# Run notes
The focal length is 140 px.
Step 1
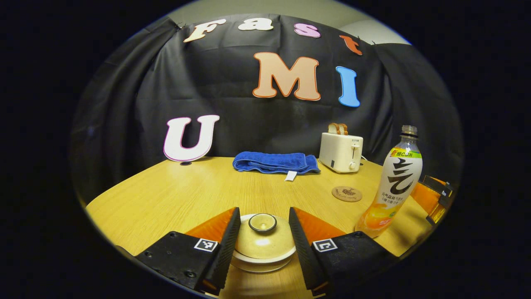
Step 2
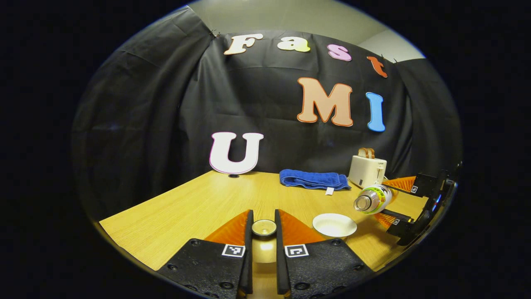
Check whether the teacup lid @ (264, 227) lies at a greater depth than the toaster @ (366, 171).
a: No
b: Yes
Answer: a
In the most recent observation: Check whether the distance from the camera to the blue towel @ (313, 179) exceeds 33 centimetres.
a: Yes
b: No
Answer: a
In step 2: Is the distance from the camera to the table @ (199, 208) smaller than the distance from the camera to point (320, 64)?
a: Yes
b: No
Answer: a
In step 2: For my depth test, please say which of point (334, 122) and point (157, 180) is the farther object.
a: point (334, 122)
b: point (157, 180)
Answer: a
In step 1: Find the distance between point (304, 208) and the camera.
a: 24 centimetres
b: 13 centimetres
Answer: a
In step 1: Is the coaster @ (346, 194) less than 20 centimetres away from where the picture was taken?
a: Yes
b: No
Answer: b
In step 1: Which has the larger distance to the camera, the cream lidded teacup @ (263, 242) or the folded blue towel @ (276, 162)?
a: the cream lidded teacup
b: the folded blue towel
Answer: b
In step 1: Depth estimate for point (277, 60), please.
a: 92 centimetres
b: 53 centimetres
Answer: b
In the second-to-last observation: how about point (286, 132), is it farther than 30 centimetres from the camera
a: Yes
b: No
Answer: a
